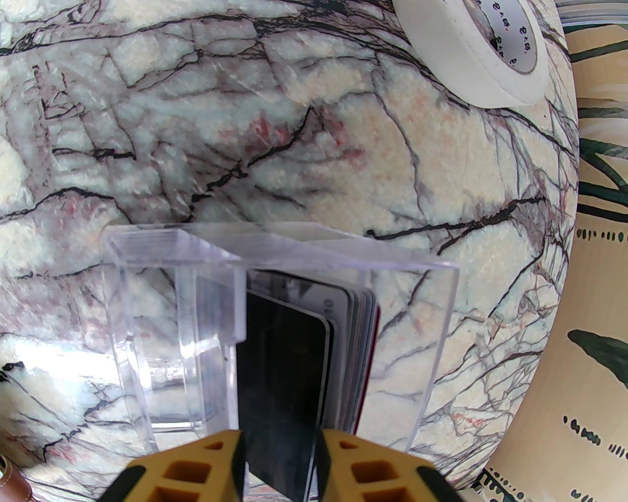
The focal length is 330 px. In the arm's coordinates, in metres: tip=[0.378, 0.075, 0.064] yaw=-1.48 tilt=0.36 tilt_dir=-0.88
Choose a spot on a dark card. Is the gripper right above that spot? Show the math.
Dark card: at (284, 353)
Where the gripper would land: (290, 416)
Gap right in the image ≈ 0.001 m
Gap up in the image ≈ 0.019 m
Image right, in the arm's axes = (cos(yaw), sin(yaw)) = (cos(-1.48), sin(-1.48)) = (0.091, -0.996)
Image up, in the arm's axes = (-sin(yaw), cos(yaw)) = (0.996, 0.091)
Move = gap right × image right + gap up × image up = 0.001 × (0.091, -0.996) + 0.019 × (0.996, 0.091) = (0.019, 0.001) m
Target = tip + move = (0.378, 0.075) + (0.019, 0.001) = (0.397, 0.076) m
Length of the move = √(0.019² + 0.001²) = 0.019 m
Lined up (within 0.02 m)? 0.019 < 0.02, so yes
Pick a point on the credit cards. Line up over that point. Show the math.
Credit cards: at (353, 343)
Where the gripper would land: (290, 416)
Gap right in the image ≈ 0.017 m
Gap up in the image ≈ 0.025 m
Image right, in the arm's axes = (cos(yaw), sin(yaw)) = (cos(-1.48), sin(-1.48)) = (0.091, -0.996)
Image up, in the arm's axes = (-sin(yaw), cos(yaw)) = (0.996, 0.091)
Move = gap right × image right + gap up × image up = 0.017 × (0.091, -0.996) + 0.025 × (0.996, 0.091) = (0.026, -0.015) m
Target = tip + move = (0.378, 0.075) + (0.026, -0.015) = (0.404, 0.060) m
Length of the move = √(0.026² + (-0.015)²) = 0.030 m
Lined up already (within 0.02 m)? 0.030 ≥ 0.02, so no
